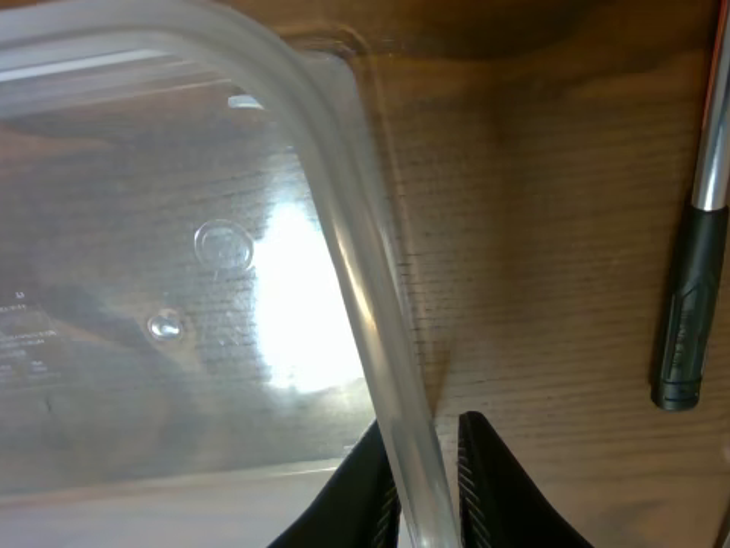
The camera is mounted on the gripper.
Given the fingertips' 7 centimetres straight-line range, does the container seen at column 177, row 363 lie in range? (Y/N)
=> N
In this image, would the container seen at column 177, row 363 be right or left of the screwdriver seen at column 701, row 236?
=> left
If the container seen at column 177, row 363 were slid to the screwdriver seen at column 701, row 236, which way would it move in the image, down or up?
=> up
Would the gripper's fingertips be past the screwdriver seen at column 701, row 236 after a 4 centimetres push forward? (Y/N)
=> N
